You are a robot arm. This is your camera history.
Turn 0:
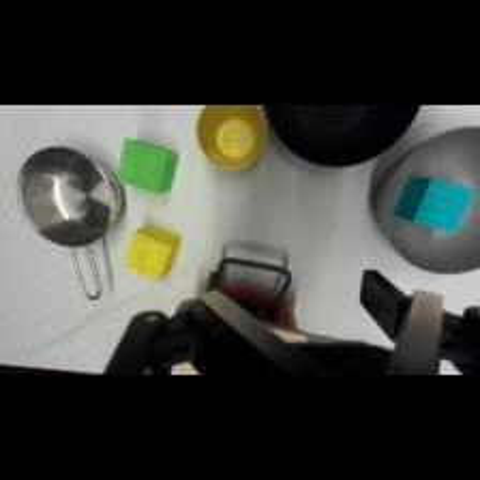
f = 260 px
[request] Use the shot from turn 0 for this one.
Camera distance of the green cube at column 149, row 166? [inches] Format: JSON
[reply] {"value_in": 13}
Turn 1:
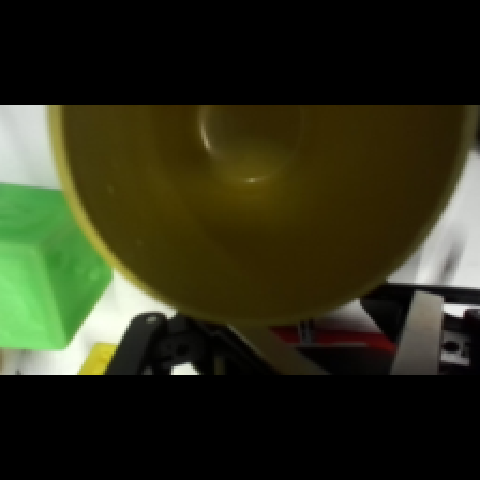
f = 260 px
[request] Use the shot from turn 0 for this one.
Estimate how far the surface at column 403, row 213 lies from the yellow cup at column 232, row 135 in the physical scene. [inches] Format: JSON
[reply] {"value_in": 10}
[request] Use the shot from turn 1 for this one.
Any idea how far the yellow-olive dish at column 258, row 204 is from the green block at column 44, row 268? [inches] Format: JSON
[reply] {"value_in": 4}
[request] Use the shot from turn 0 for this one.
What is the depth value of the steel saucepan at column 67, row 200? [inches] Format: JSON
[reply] {"value_in": 16}
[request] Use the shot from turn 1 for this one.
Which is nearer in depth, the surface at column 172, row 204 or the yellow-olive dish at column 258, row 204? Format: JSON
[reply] {"value": "surface at column 172, row 204"}
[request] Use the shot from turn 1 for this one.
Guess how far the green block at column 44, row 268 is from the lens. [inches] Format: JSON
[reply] {"value_in": 4}
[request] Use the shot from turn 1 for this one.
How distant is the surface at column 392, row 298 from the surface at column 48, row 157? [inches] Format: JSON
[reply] {"value_in": 7}
